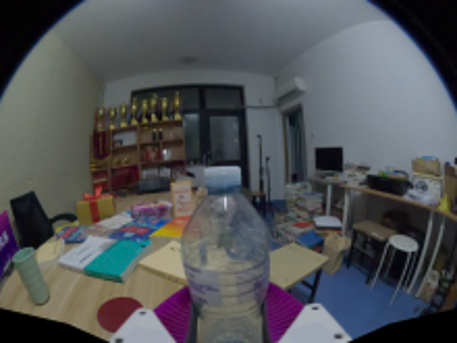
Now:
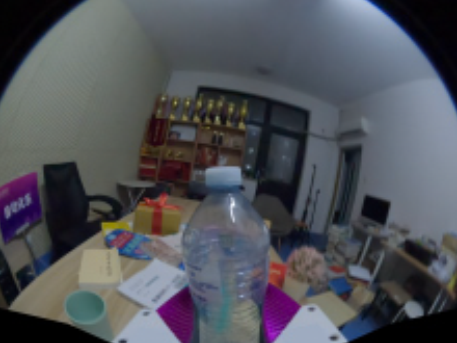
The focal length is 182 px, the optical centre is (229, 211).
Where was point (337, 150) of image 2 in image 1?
[279, 115]
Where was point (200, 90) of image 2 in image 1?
[133, 94]
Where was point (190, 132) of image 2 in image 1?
[130, 136]
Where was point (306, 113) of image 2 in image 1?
[240, 88]
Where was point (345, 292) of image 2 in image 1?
[317, 243]
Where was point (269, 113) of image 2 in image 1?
[203, 98]
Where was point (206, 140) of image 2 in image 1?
[147, 139]
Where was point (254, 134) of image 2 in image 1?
[192, 121]
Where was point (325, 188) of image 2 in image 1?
[274, 154]
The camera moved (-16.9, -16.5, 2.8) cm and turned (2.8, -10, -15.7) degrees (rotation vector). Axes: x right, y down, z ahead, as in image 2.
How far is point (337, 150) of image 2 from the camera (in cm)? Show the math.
In image 1: (279, 115)
Lens distortion: too large to triangulate
Depth by eye: about 349.6 cm
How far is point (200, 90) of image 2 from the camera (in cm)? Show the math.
In image 1: (133, 94)
Lens distortion: too large to triangulate
Depth by eye: about 309.7 cm
